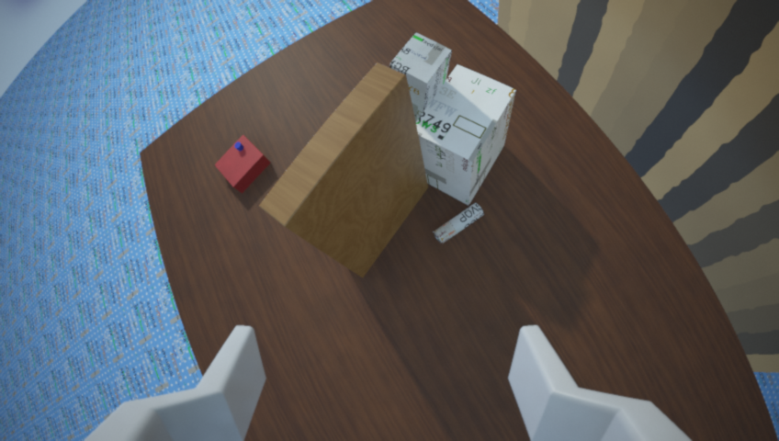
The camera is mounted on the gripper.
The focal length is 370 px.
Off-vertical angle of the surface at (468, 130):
90 degrees
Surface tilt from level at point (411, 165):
90 degrees
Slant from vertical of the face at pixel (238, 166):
90 degrees
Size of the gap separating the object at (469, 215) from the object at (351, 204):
4.1 centimeters
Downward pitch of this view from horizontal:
70 degrees
